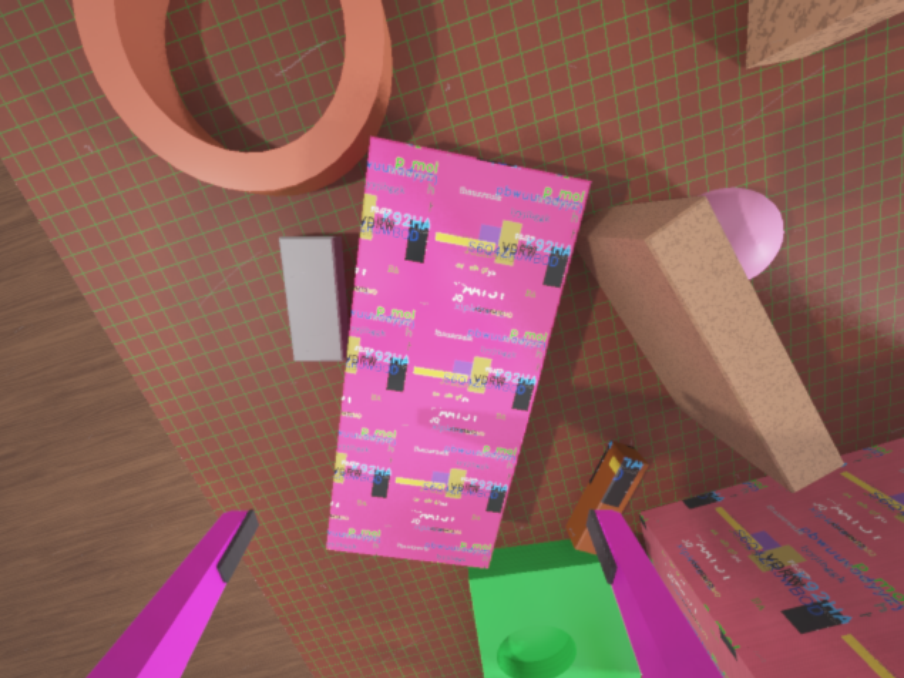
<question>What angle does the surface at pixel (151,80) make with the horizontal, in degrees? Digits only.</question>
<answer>90</answer>
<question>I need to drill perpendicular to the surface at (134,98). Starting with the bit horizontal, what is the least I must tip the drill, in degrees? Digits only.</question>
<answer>90</answer>
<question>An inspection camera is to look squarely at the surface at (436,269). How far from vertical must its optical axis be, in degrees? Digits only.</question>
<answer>0</answer>
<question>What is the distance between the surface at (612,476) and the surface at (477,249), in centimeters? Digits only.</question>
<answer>13.8</answer>
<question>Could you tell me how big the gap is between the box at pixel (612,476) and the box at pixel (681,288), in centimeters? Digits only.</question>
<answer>3.1</answer>
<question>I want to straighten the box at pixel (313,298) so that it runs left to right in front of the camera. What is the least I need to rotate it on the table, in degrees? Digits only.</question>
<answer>90</answer>
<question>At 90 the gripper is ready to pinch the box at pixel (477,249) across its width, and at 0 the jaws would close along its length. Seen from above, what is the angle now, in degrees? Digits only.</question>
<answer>79</answer>
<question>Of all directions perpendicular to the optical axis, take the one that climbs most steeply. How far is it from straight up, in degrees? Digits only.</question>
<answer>73</answer>
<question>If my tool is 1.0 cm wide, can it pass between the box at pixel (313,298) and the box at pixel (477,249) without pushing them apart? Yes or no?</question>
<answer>No</answer>
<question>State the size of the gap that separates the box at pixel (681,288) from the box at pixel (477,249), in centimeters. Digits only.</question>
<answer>0.7</answer>
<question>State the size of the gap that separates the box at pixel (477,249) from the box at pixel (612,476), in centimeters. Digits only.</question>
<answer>5.0</answer>
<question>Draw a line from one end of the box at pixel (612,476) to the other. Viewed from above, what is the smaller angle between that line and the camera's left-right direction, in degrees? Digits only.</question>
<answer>71</answer>
